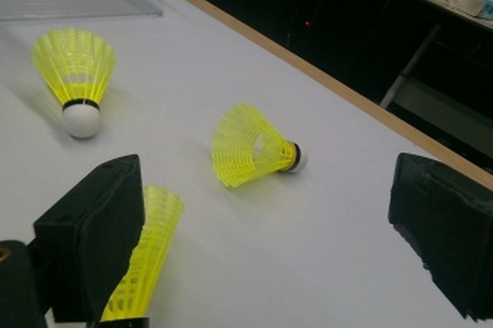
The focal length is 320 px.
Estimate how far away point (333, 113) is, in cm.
40.5
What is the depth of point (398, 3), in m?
1.03
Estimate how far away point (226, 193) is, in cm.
25.0
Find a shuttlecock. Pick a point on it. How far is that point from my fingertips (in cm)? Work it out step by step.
Where the fingertips would meet: pixel (265, 168), depth ≈ 11.2 cm
Shuttlecock: pixel (73, 54), depth ≈ 25.2 cm
Forward = object depth − fingertip depth = 25.2 − 11.2 = 14.0 cm
Right of the fingertips ≈ -14.0 cm
Down from the fingertips ≈ -8.2 cm
Distance = √(forward² + right² + down²) = √(14.0² + (-14.0)² + (-8.2)²) = 21.4 cm
